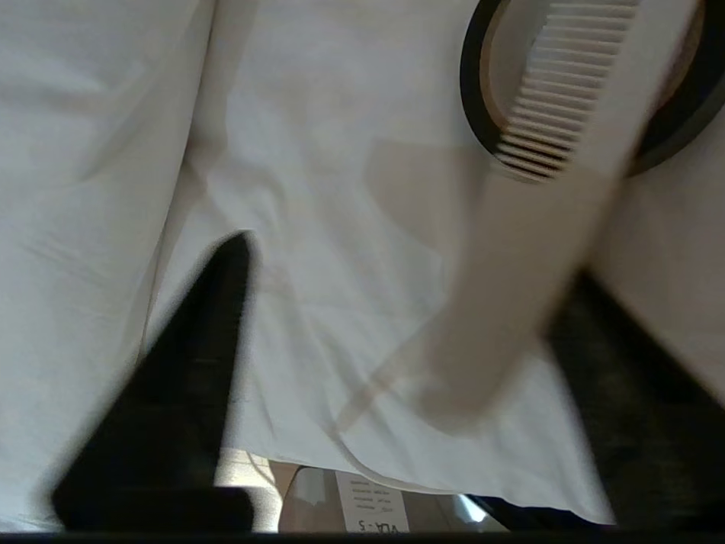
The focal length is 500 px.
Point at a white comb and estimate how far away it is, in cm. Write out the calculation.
Position in the image: (600, 59)
Edges: (489, 175), (600, 222)
Span in pixels = √((600 − 489)² + (222 − 175)²) = 121 px
Actual span ≈ 2.6 cm
Distance = focal length × actual span ÷ span in pixels = 500 × 2.6 ÷ 121 = 10.7 cm
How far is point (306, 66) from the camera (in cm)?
17.6
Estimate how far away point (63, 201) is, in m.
0.18
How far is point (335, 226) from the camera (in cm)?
18.0
